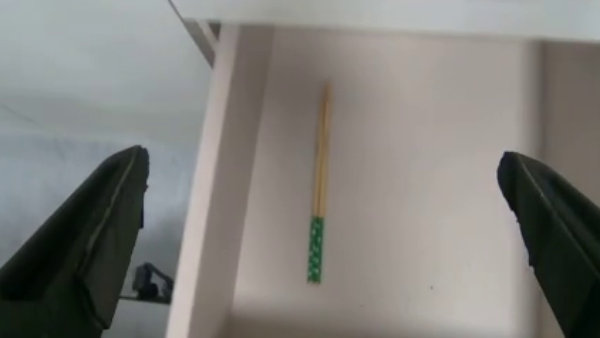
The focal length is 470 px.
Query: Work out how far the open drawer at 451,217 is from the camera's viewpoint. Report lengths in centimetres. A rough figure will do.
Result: 50 centimetres
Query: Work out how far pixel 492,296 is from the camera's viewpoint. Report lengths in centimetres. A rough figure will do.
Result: 47 centimetres
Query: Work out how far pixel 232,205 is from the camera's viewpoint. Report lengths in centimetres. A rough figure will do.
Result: 48 centimetres
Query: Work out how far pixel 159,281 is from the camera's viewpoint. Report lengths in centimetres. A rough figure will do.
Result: 70 centimetres
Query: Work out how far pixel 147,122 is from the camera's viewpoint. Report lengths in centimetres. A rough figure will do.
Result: 70 centimetres
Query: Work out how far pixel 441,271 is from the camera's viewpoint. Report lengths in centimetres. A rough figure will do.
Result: 48 centimetres
